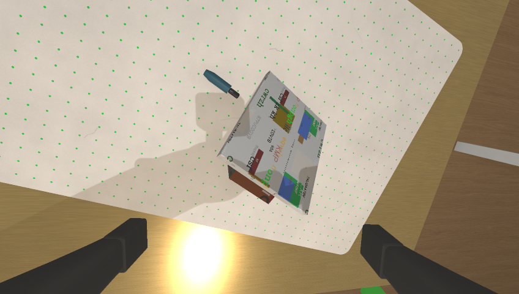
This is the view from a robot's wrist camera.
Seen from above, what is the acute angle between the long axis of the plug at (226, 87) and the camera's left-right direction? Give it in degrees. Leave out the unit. 36
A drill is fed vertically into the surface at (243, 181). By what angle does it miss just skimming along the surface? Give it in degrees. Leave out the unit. 90
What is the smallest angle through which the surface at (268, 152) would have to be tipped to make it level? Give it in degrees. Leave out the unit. 41
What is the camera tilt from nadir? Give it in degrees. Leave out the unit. 19
